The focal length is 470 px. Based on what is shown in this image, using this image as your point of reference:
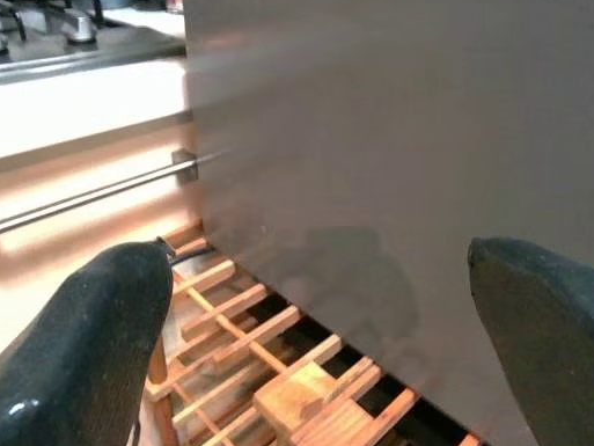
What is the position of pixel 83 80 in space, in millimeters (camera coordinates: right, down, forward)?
(-171, -115, 370)

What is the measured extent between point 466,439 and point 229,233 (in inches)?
9.69

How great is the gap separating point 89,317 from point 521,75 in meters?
0.20

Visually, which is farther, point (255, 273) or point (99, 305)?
point (255, 273)

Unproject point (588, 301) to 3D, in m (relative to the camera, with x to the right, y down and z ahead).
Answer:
(0.042, 0.011, 0.070)

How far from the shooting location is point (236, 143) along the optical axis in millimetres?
370

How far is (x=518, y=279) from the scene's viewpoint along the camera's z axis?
0.08 m

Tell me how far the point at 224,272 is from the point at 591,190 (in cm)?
31.5

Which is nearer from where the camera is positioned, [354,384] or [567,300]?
[567,300]

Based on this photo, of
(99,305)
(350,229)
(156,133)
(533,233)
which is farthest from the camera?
(156,133)

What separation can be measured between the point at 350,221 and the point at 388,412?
0.418ft

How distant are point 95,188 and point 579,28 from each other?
36.2 cm

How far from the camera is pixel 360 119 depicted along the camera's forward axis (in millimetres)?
271

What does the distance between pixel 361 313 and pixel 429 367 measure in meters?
0.06

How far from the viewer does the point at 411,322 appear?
0.30 metres

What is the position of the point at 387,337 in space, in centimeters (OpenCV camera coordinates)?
(6.1, 7.8, 32.8)

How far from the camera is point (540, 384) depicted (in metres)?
0.08

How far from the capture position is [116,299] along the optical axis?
0.07 metres

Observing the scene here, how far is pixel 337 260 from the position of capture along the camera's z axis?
33.4 cm

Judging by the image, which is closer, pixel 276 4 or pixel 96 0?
pixel 276 4

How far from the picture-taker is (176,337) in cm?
52.7

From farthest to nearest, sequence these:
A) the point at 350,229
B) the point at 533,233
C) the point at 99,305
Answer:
the point at 350,229
the point at 533,233
the point at 99,305

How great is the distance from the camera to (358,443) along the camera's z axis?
0.991 ft
